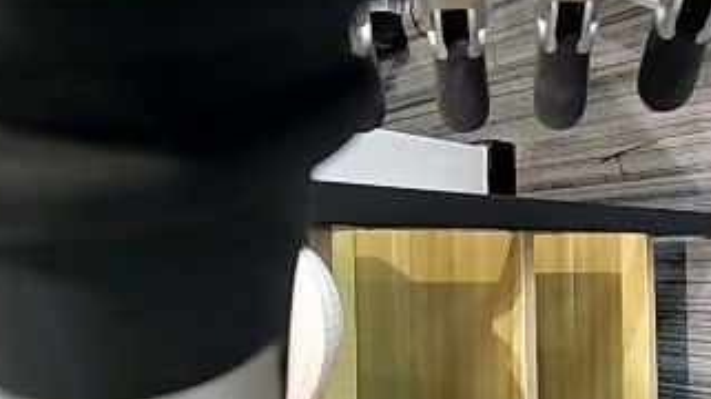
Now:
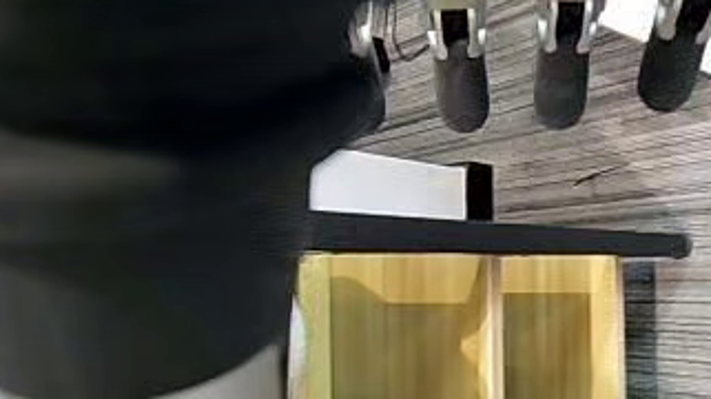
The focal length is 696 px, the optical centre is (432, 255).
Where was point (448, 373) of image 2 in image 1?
[479, 353]
